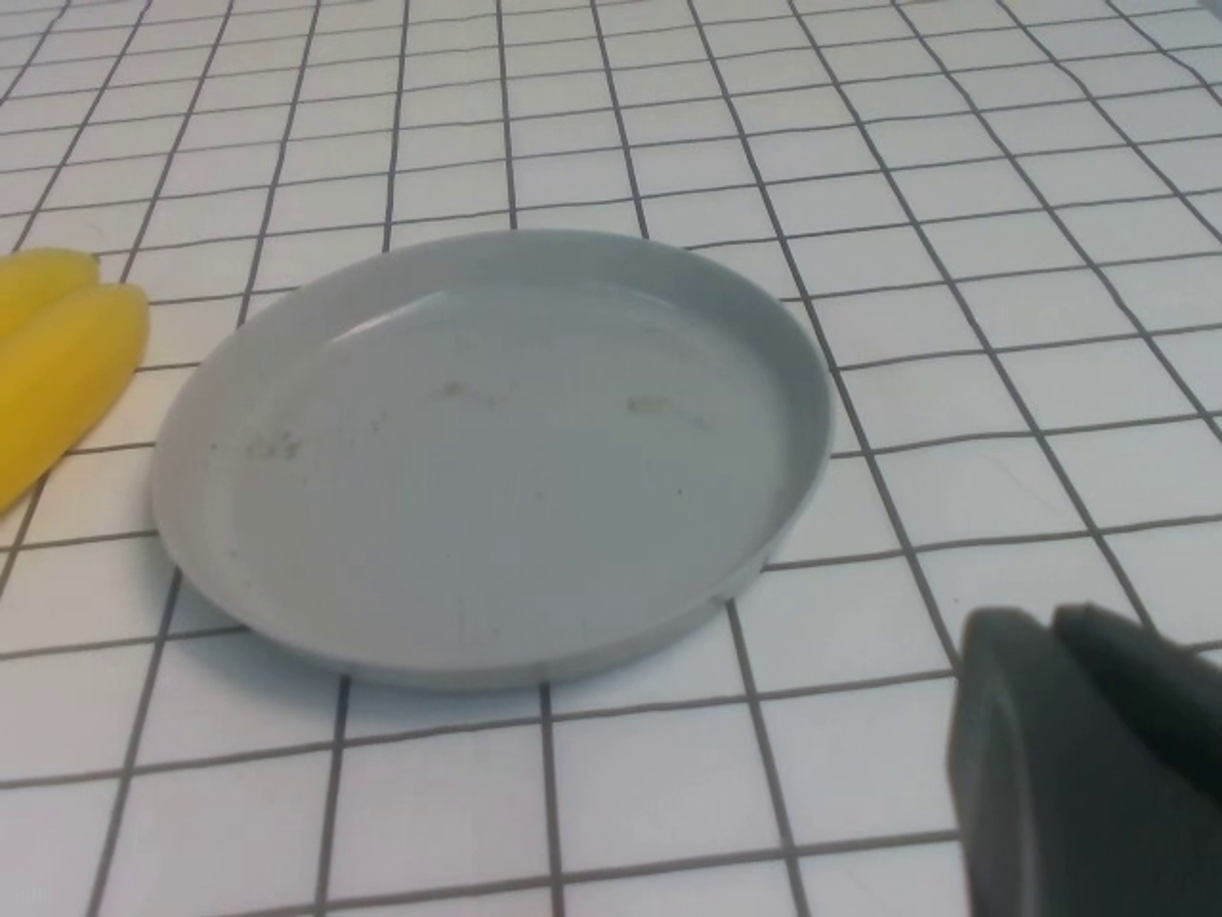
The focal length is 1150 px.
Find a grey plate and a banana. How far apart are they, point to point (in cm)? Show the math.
Grey plate: pixel (493, 459), depth ≈ 34.0 cm
Banana: pixel (69, 362), depth ≈ 34.9 cm
Gap across the image ≈ 13.0 cm
Depth gap = 34.9 - 34.0 = 0.9 cm
Straight-line distance = √(gap across the image² + depth gap²) = √(13.0² + 0.9²) = 13.0 cm
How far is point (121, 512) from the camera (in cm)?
33.9
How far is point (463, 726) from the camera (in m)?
0.27
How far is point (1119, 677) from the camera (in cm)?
9.6
